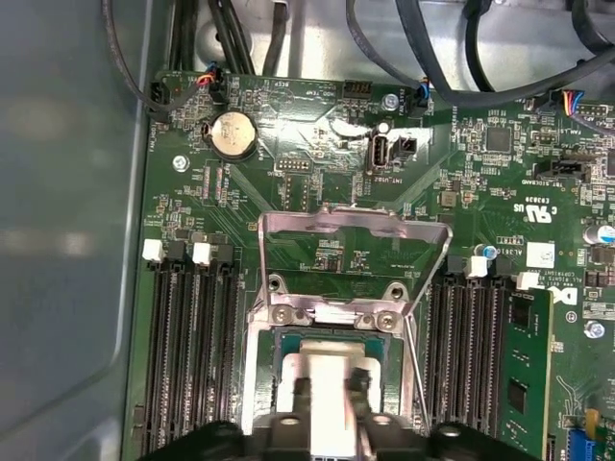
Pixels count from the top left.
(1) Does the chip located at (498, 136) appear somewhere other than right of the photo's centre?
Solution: no
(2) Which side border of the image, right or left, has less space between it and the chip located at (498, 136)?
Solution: right
